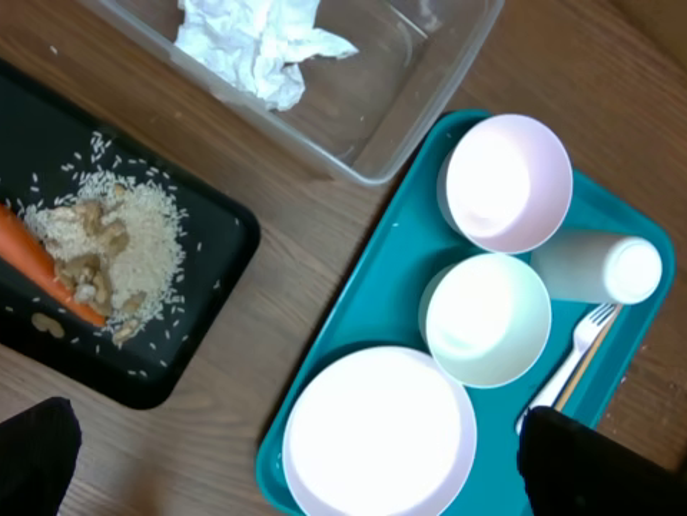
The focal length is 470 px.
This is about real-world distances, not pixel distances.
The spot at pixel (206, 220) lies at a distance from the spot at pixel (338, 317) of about 0.148 m.
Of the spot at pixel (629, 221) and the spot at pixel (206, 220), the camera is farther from the spot at pixel (629, 221).
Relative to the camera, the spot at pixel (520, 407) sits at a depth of 0.489 m.
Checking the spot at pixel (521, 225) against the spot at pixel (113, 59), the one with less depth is the spot at pixel (113, 59).
